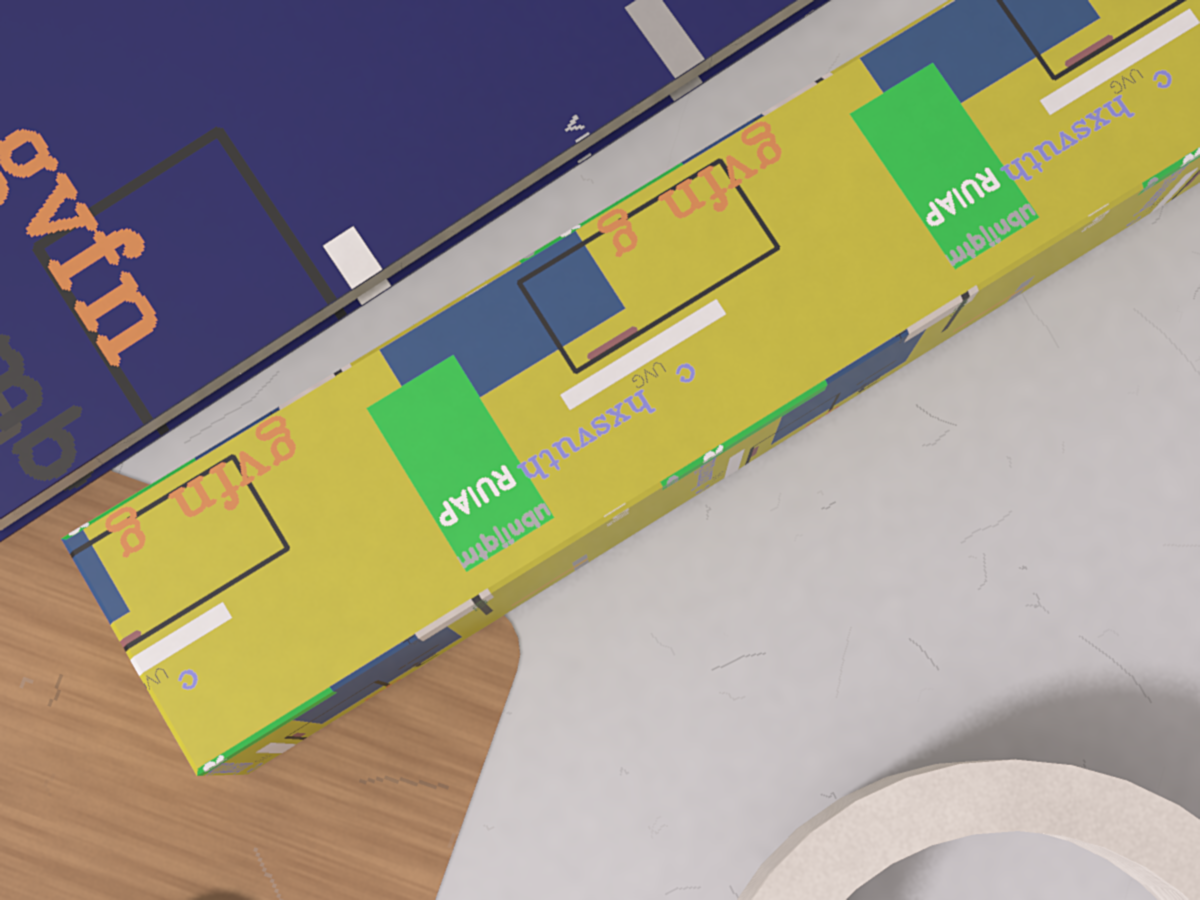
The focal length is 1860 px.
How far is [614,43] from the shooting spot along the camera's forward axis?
0.315m

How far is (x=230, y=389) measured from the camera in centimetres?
31.8

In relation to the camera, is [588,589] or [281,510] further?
[588,589]

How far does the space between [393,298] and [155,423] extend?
0.150 feet

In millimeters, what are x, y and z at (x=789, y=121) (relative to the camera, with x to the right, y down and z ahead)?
(29, -51, 286)

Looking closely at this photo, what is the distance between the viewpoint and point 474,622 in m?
0.296

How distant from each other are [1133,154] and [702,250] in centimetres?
6.8

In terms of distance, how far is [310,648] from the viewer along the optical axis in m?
0.274

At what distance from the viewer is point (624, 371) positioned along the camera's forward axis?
0.280 m

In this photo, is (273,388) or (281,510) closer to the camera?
(281,510)

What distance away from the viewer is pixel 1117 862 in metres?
0.297

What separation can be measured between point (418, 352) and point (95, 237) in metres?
0.068

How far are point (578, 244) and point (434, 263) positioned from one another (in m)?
0.046

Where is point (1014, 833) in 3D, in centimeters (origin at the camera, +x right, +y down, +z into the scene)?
(6.8, 6.3, 30.4)

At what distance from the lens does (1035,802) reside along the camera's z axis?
0.281 metres

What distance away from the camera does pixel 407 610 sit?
0.902ft

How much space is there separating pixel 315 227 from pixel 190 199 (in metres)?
0.022

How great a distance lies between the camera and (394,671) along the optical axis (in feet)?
0.966

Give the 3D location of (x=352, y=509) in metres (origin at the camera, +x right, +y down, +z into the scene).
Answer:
(-0.037, 0.009, 0.278)

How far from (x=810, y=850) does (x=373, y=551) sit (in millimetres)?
80
